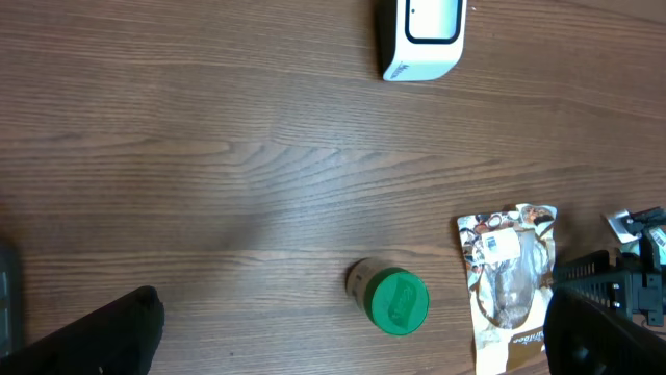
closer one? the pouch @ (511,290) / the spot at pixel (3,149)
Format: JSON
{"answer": "spot at pixel (3,149)"}
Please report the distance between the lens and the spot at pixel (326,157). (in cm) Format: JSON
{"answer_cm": 41.5}
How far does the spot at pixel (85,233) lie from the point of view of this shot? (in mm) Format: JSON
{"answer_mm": 345}
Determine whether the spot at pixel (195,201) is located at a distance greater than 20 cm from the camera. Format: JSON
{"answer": true}
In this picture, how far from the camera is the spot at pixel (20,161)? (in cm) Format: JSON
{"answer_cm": 33.2}
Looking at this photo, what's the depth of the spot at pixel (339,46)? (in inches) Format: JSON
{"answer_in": 16.7}
